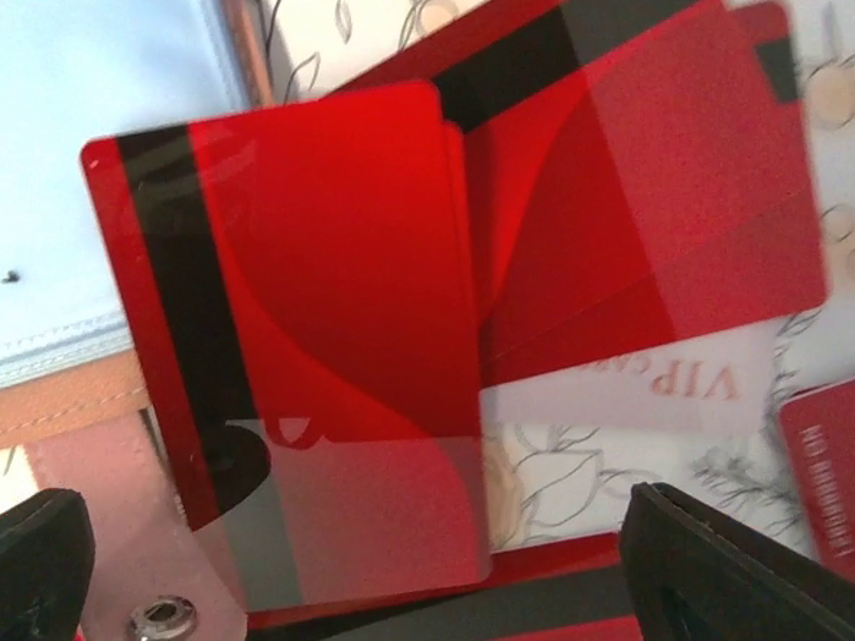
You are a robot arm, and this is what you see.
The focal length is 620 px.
which way in the cam pic up or down so the jaws face the red card at <280, 211>
Use a full sentence.

For the fingers to point right at the red card at <280, 211>, the wrist-cam view says move up.

find the forward offset of the red card at <280, 211> from the fingertips along the gripper's pointing direction
Roughly is fine. Use a full sentence.

The gripper's remaining advance to be level with the red card at <280, 211> is 20 mm.

Operator question: is the red card at <280, 211> on the right of the gripper? (yes/no)

No

